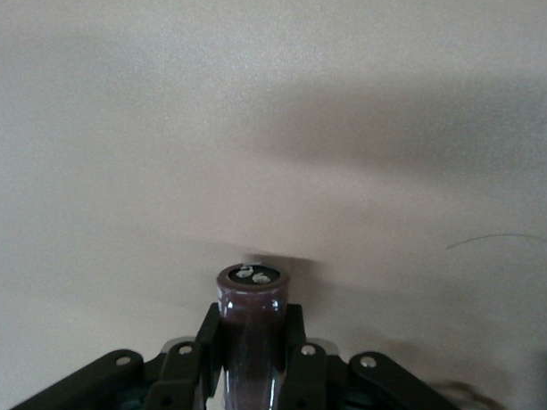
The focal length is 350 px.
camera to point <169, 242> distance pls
17.4 cm.
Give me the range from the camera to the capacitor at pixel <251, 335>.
13.1 cm.
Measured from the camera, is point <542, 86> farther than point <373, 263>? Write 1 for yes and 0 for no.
0
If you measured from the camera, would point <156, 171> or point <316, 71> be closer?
Point <316, 71>.
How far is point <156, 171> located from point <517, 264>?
16.3 cm.
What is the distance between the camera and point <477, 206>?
13.7 cm.
